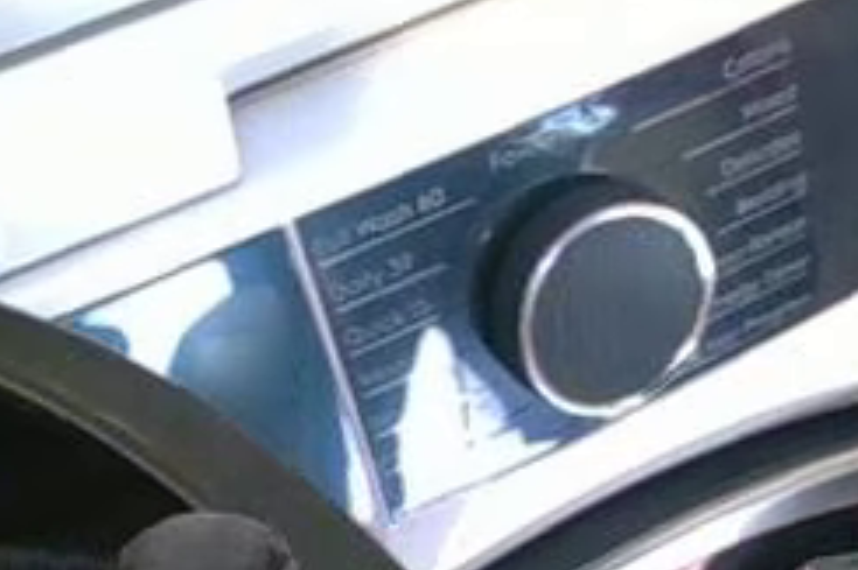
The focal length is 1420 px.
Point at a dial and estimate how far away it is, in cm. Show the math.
Pixel: (600, 281)
Edges: (541, 388), (661, 200)
Apparent span = √((661 - 541)² + (388 - 200)²) = 223 px
Actual span ≈ 5.0 cm
Depth = focal length × actual span / apparent span = 1420 × 5.0 / 223 = 31.8 cm
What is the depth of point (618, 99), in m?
0.310
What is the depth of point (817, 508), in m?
0.411
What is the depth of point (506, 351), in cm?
32.5
